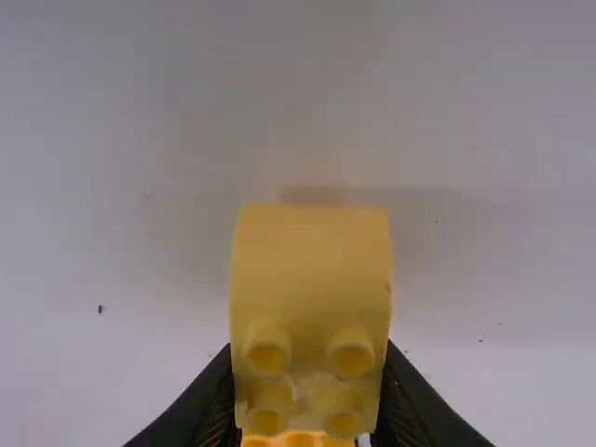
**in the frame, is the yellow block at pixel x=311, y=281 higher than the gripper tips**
Yes.

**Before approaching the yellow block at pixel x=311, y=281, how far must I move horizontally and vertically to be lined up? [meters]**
Right: 0.001 m, up: 0.031 m.

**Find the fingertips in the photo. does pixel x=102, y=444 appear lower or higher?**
Lower.

